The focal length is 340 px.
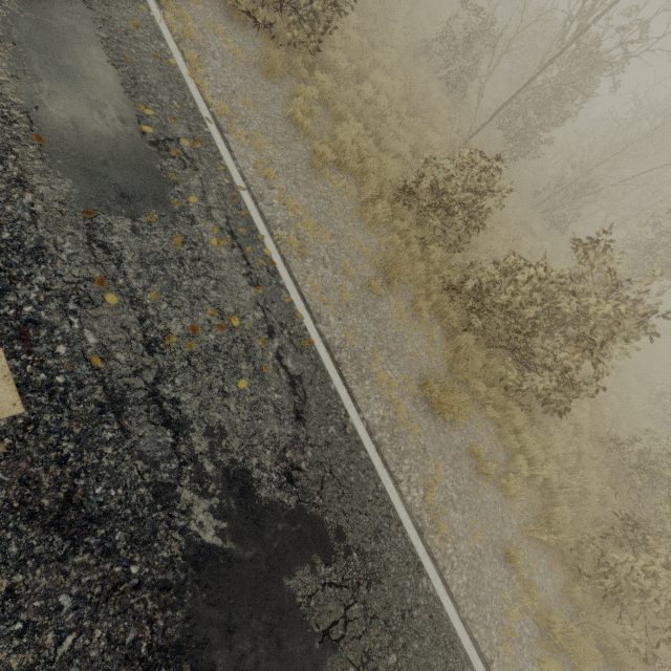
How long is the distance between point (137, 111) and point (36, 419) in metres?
4.69

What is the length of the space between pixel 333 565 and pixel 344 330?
347 centimetres

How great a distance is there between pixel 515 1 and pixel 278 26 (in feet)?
91.4

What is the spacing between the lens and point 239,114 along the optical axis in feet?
21.4

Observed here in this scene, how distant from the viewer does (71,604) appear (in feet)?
9.42

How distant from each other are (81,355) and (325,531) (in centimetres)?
354

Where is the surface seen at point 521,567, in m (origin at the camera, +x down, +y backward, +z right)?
(4.27, -6.17, 3.42)

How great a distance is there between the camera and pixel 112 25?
5535 mm

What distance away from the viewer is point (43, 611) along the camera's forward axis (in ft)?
9.10

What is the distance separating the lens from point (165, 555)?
3.34 m

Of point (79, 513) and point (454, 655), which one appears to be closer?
point (79, 513)

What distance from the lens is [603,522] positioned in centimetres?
837

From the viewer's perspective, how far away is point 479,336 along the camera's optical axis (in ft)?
26.3

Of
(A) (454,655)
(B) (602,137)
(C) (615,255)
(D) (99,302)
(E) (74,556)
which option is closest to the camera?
(E) (74,556)

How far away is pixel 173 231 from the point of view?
4730mm

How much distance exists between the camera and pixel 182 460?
3.72m

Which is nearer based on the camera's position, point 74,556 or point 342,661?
point 74,556

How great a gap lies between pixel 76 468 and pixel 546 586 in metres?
8.18

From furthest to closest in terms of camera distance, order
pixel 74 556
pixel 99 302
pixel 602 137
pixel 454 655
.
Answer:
pixel 602 137 → pixel 454 655 → pixel 99 302 → pixel 74 556

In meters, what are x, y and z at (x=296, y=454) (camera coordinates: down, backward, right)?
(1.60, -4.50, -0.53)

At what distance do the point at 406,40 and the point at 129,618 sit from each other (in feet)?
61.2

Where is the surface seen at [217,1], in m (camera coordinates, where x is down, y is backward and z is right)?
(-7.71, -7.74, -2.72)

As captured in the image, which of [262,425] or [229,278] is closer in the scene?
[262,425]
